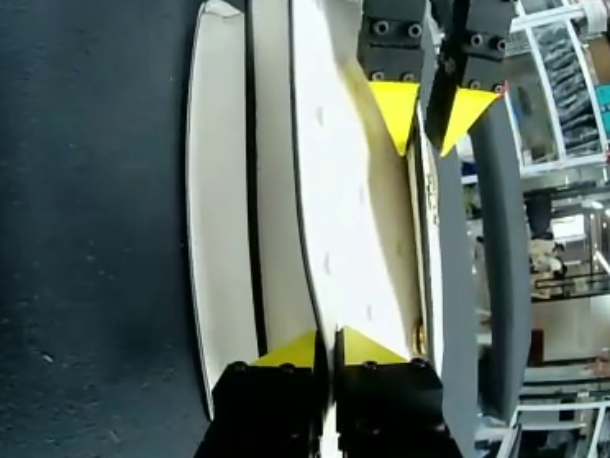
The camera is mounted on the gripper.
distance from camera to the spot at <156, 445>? Roughly 11 centimeters.
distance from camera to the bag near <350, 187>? Roughly 13 centimeters.
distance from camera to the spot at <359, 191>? Roughly 13 centimeters.
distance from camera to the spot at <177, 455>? Roughly 11 centimeters.
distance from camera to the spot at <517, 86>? Roughly 245 centimeters.
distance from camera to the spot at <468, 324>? Roughly 43 centimeters.
